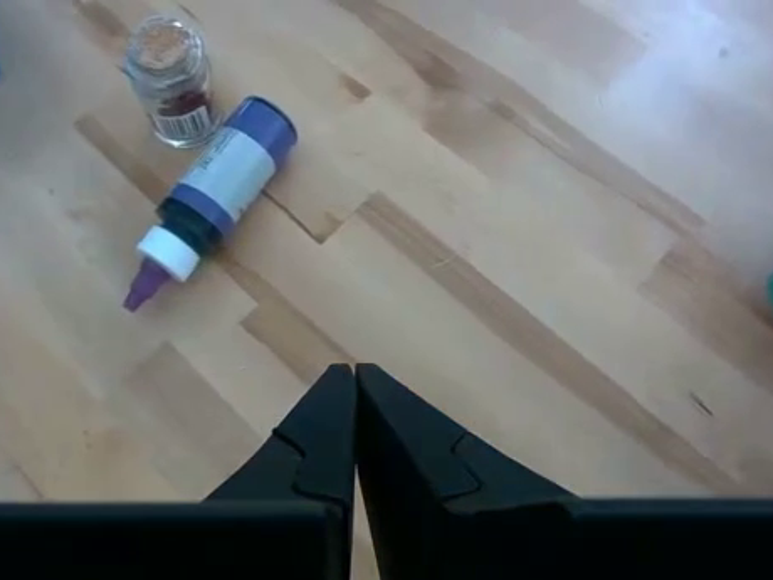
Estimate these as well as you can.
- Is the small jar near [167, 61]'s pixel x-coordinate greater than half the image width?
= no
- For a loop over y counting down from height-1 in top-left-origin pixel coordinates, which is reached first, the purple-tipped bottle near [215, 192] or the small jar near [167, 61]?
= the purple-tipped bottle
